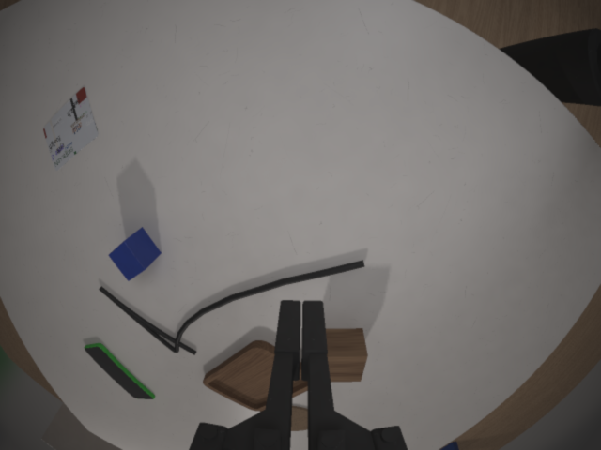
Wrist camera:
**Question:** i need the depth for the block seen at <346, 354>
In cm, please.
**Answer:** 21 centimeters

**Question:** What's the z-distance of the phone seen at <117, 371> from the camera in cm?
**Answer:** 31 centimeters

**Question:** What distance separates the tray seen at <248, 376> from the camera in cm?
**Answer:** 28 centimeters

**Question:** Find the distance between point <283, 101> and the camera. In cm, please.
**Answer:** 17 centimeters

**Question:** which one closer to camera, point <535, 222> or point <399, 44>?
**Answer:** point <399, 44>

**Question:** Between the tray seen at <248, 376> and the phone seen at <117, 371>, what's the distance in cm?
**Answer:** 25 centimeters

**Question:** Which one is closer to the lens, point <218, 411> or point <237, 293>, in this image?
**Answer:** point <237, 293>

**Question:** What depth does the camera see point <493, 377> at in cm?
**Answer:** 29 centimeters

